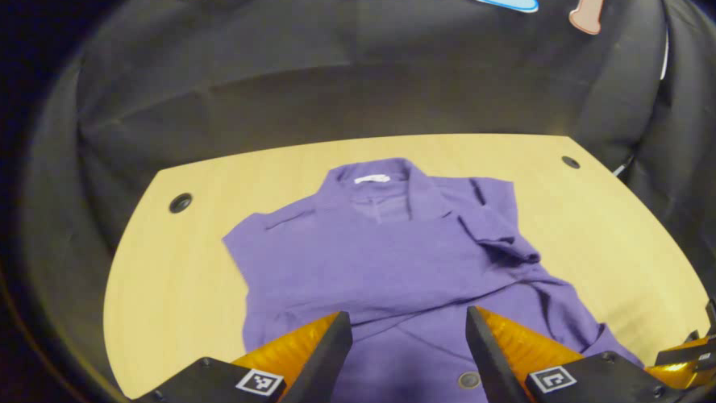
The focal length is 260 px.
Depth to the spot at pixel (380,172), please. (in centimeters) Approximately 43.1 centimeters.
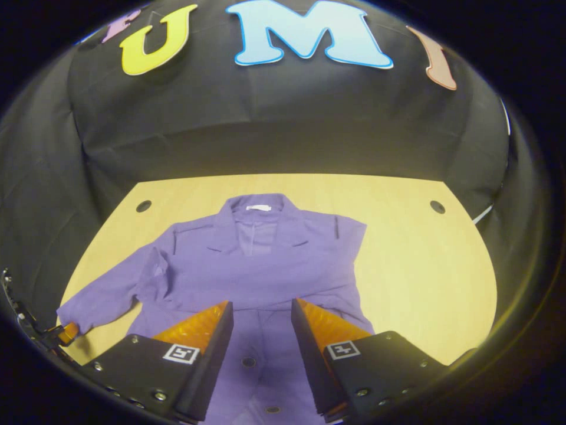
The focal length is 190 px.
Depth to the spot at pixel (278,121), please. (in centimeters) Approximately 42.6 centimeters.
